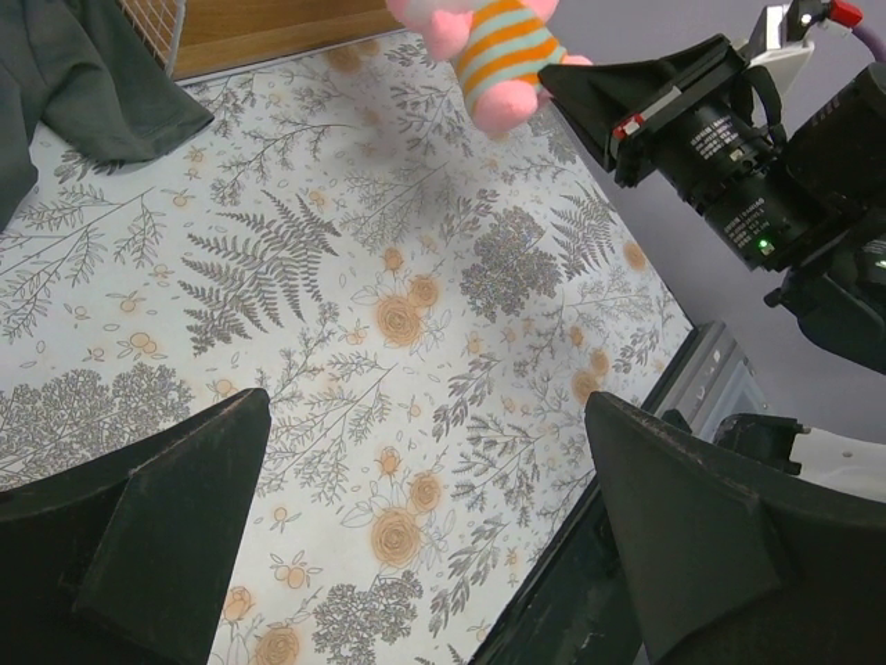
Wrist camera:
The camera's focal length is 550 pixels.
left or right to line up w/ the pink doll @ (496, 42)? For the pink doll @ (496, 42), it's right.
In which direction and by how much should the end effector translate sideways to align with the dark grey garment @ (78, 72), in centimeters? Roughly 22.8 cm left.
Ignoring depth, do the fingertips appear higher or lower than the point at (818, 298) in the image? In the image, the fingertips appear lower than the point at (818, 298).
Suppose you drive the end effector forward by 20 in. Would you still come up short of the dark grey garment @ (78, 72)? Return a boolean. False
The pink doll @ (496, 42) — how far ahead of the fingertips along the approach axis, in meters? Roughly 0.322 m.
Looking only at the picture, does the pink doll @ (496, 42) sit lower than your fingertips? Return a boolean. False.
